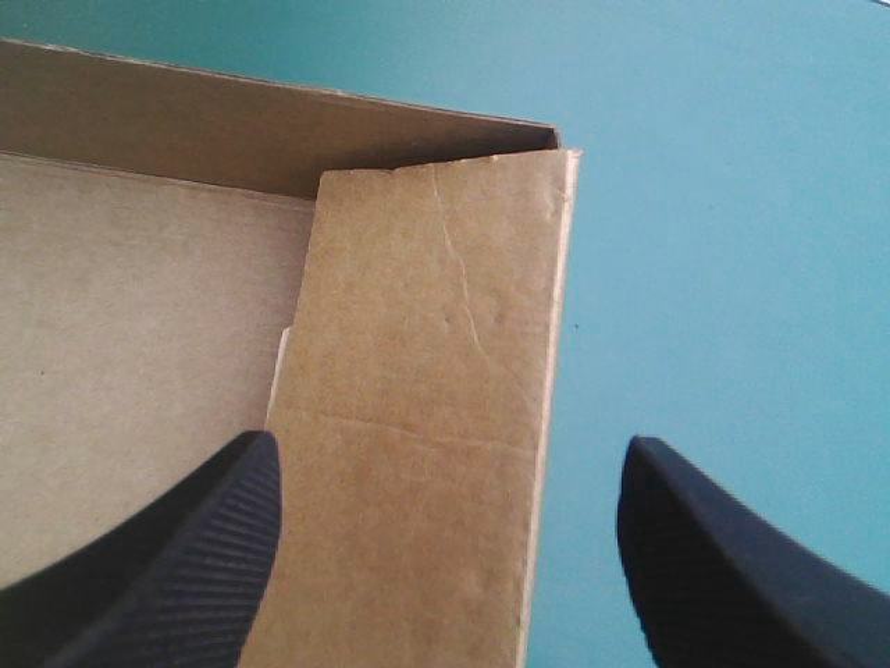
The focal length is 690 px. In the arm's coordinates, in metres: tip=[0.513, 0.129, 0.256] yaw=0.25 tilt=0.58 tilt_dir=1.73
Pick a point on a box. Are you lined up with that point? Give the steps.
Box: pixel (164, 191)
Spot straight below the gripper: (430, 472)
Gap right in the image ≈ -0.112 m
Gap up in the image ≈ 0.112 m
Image right, in the arm's axes = (cos(yaw), sin(yaw)) = (cos(0.25), sin(0.25)) = (0.969, 0.247)
Image up, in the arm's axes = (-sin(yaw), cos(yaw)) = (-0.247, 0.969)
Move = gap right × image right + gap up × image up = -0.112 × (0.969, 0.247) + 0.112 × (-0.247, 0.969) = (-0.136, 0.081) m
Target = tip + move = (0.513, 0.129) + (-0.136, 0.081) = (0.377, 0.210) m
Length of the move = √((-0.136)² + 0.081²) = 0.158 m
Lined up (within 0.02 m)? 0.158 ≥ 0.02, so no
